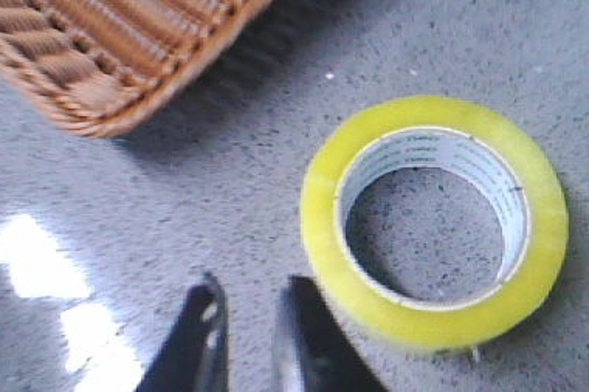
The z-distance from the camera to the tape at pixel 458,137 is 34.5 cm.
The physical width of the tape at pixel 458,137 comes out to 11.2 cm.
